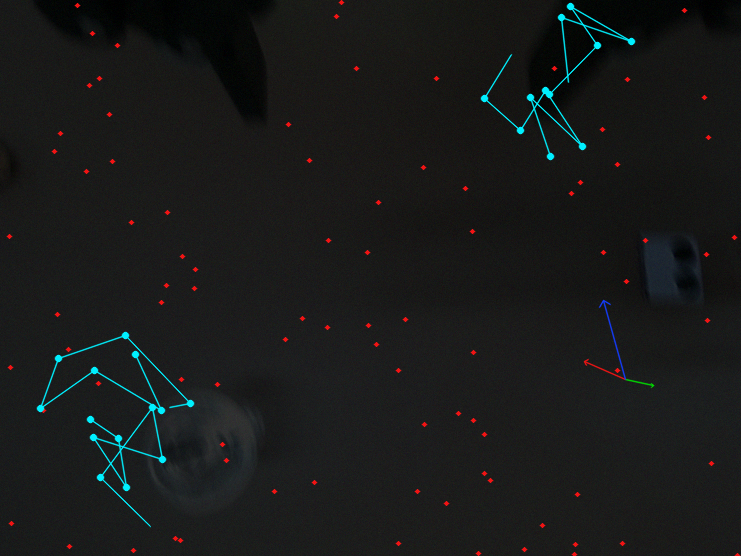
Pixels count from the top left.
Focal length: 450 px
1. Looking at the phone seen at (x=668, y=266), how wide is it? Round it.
Close to 0.08 metres.
